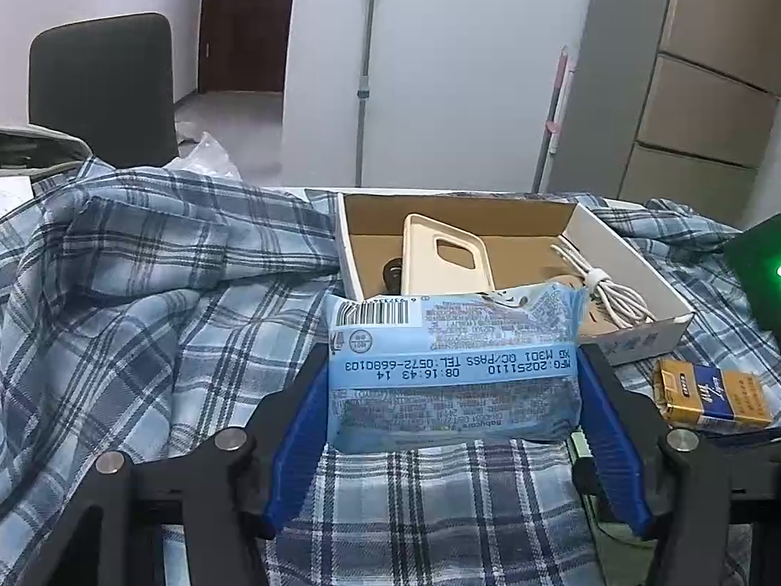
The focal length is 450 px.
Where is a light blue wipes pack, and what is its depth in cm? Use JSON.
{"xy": [483, 366], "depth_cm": 10.5}
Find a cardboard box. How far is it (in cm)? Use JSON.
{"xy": [519, 232], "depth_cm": 43.4}
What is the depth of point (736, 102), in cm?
105.4
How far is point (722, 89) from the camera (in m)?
1.027
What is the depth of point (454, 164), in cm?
152.2
